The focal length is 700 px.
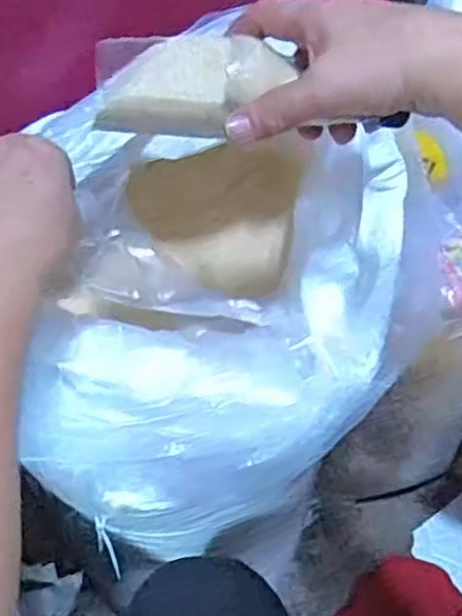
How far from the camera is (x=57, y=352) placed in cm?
46.5

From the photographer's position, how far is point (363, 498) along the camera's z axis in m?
0.938

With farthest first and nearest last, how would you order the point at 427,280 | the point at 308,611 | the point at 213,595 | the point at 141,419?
1. the point at 308,611
2. the point at 427,280
3. the point at 213,595
4. the point at 141,419

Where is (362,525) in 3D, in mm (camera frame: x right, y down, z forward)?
(178, 296, 941)

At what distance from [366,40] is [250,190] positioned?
32.0 centimetres

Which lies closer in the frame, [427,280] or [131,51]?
[131,51]

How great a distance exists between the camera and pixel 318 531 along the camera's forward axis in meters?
0.922

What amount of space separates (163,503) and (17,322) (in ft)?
0.717

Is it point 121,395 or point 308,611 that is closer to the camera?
point 121,395

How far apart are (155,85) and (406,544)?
0.765 meters

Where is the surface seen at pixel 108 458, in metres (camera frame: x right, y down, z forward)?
(-0.082, 0.101, 0.463)

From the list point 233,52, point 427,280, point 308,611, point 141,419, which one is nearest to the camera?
point 233,52

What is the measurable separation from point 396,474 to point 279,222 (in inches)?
17.71

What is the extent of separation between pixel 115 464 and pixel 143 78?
0.803ft

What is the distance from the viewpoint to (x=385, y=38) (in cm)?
34.2

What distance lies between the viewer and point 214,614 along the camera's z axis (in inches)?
22.40

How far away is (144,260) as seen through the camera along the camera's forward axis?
478mm

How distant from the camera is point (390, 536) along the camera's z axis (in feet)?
3.109

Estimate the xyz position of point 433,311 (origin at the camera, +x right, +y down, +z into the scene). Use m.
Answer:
(0.193, 0.004, 0.678)

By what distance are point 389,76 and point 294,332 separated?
0.191 m

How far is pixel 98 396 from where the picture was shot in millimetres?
457

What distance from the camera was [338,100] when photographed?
0.355 meters
